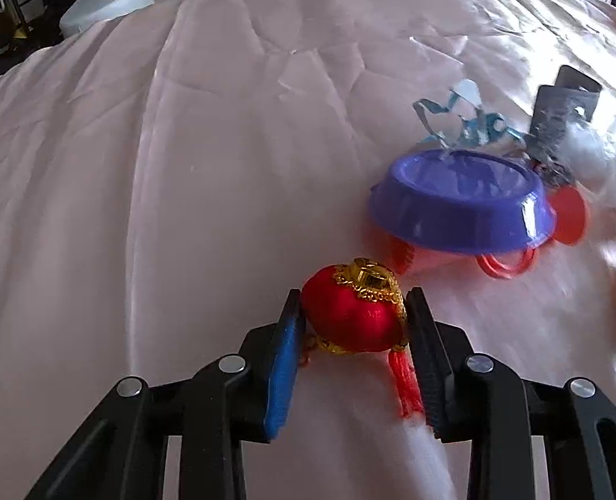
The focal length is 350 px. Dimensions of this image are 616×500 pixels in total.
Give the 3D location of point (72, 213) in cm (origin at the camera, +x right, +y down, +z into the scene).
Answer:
(-13.3, -1.6, 16.2)

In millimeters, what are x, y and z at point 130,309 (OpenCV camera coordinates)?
(-78, 27, 137)

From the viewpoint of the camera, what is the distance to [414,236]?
109 millimetres

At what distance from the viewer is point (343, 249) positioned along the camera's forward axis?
5.70 inches

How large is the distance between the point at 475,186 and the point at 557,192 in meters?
0.053

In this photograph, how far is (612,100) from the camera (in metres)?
0.178

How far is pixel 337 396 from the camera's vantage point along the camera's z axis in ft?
0.393

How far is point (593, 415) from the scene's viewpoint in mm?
49

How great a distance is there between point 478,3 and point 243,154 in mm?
278

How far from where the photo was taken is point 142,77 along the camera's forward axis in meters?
0.208

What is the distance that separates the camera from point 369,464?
10.8cm

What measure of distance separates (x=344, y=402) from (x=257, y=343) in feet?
0.155

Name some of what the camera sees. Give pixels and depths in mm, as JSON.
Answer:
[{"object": "pink tablecloth", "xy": [142, 164], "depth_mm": 172}, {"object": "red lantern ornament", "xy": [354, 317], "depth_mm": 100}, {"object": "purple bowl", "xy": [462, 209], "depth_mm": 103}]

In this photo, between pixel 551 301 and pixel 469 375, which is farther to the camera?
pixel 551 301

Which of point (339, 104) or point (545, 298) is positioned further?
point (339, 104)

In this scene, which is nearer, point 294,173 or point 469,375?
point 469,375

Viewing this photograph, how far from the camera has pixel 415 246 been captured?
0.366ft

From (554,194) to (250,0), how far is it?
28.9cm
